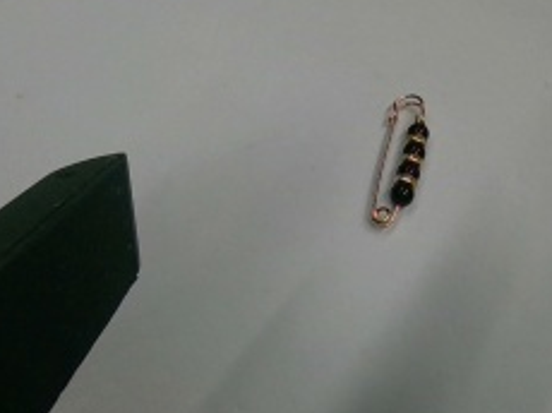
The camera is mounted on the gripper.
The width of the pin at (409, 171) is 0.6in.
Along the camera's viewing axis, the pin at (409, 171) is 6.7in out.
